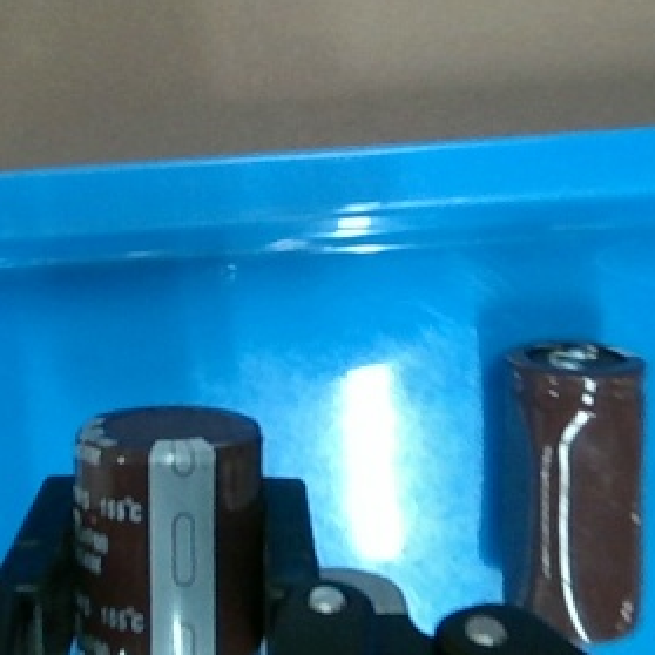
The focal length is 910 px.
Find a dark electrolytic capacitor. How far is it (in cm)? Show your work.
Position in the image: (165, 475)
Endpoints: (78, 582), (261, 582)
Apparent size = 261 − 78 = 183 px
True size ≈ 2.7 cm
Depth = focal length × true size / apparent size = 910 × 2.7 / 183 = 13.4 cm
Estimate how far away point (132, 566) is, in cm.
12.6
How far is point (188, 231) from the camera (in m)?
0.184
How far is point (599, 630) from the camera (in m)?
0.193
